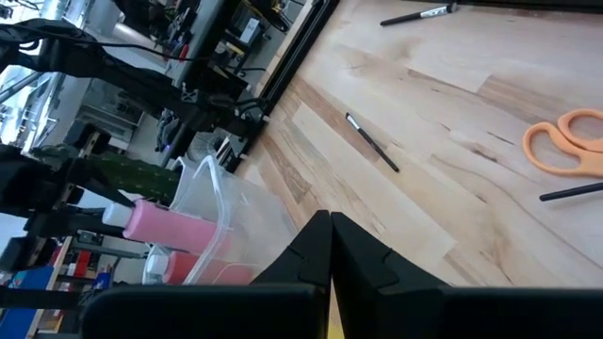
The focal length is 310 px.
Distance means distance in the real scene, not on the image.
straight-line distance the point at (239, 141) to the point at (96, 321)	72.9 centimetres
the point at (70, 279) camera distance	357.9 centimetres
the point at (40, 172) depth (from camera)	34.5 centimetres
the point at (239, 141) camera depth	74.8 centimetres
